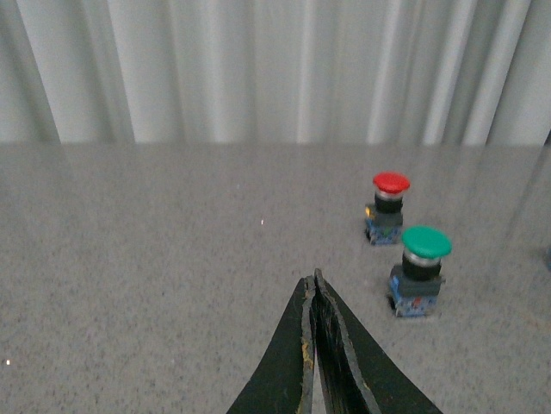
range pixel [158, 364] to pixel [95, 45] (cm) ... 61.4
camera-to-pixel [446, 194] distance (cm) ... 48.8
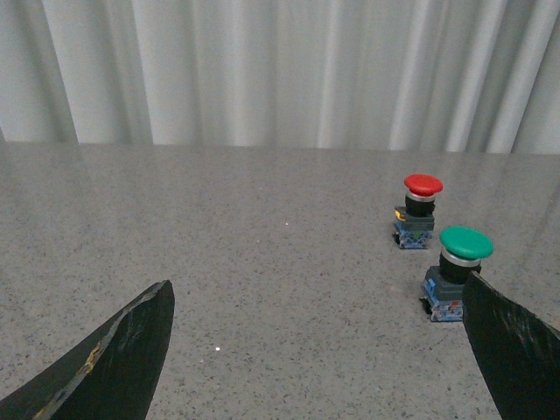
range pixel [450, 245] to pixel [218, 116] (cm) ... 53.5
camera-to-pixel [101, 179] distance (cm) ... 54.4
